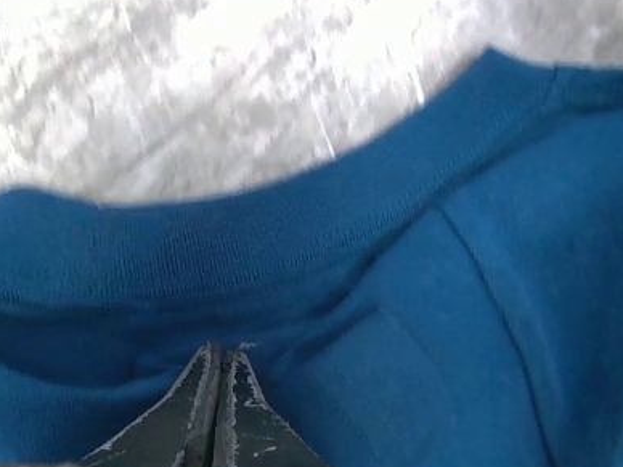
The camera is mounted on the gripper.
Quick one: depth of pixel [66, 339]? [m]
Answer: 0.137 metres.
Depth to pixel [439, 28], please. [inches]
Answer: 7.6 inches.
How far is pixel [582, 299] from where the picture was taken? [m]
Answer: 0.186 metres.
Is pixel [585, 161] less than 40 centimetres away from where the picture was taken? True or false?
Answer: True.
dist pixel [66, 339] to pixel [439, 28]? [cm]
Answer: 13.6 centimetres.
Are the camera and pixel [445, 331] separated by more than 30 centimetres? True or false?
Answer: False.
